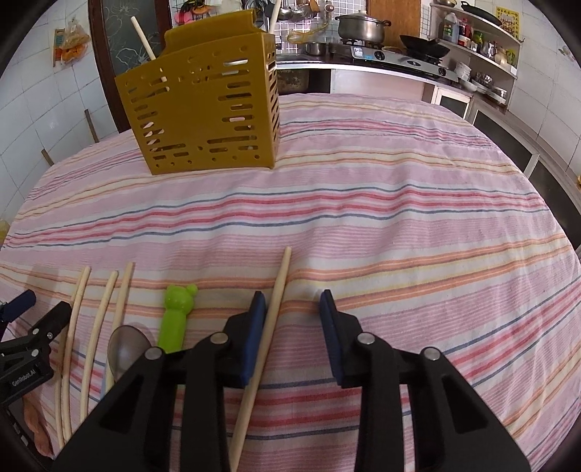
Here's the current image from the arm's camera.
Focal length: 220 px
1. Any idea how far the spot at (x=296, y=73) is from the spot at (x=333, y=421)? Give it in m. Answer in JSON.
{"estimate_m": 1.095}
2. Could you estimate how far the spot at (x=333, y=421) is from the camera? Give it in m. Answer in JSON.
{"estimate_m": 0.081}
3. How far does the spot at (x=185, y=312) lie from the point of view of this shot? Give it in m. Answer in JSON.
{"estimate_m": 0.116}
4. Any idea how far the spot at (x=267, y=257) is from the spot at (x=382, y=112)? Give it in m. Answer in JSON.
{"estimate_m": 0.300}
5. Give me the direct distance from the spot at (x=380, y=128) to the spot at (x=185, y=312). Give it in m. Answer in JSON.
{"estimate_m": 0.293}
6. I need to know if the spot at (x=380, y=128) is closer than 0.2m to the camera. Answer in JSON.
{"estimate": false}
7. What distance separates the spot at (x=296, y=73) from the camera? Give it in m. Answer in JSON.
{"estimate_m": 0.800}
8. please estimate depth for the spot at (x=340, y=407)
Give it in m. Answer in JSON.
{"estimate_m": 0.086}
